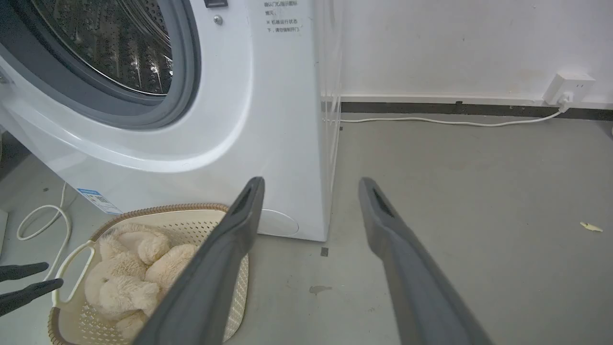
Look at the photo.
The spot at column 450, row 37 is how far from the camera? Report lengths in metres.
0.646
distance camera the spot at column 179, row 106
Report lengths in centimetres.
32.6
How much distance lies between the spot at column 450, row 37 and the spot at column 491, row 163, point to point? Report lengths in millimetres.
375
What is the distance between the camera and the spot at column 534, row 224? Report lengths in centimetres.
52.2
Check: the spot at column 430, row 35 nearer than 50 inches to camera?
Yes
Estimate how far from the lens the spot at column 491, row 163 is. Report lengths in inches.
25.7
